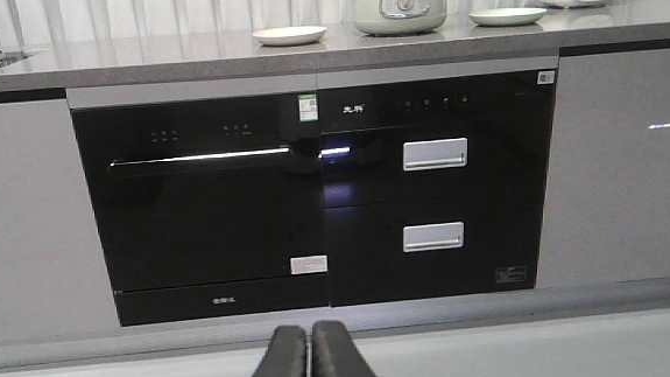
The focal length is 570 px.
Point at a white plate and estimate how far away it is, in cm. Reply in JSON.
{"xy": [300, 34], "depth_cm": 142.4}
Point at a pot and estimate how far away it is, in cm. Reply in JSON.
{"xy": [393, 7], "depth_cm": 141.0}
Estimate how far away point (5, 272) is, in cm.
150.8
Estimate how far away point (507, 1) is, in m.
1.922
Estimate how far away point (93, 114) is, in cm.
136.5
